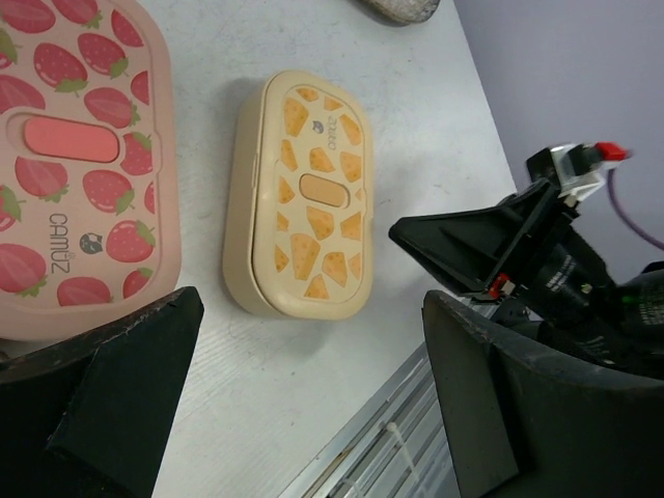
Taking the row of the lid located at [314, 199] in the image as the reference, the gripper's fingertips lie below it.
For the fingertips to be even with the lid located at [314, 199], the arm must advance 0.133 m.
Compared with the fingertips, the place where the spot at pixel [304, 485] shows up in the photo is lower.
